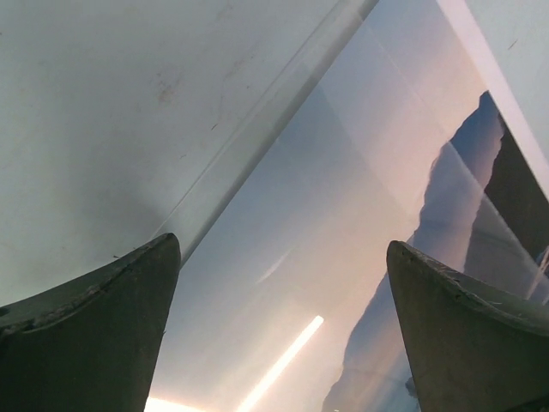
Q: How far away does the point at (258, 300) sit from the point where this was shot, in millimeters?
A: About 177 mm
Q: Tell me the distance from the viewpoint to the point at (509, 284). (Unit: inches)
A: About 10.7 in
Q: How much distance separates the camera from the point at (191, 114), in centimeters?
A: About 14.8 cm
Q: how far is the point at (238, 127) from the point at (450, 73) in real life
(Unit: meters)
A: About 0.131 m
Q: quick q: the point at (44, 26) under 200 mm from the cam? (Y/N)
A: Y
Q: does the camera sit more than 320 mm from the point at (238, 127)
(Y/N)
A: N
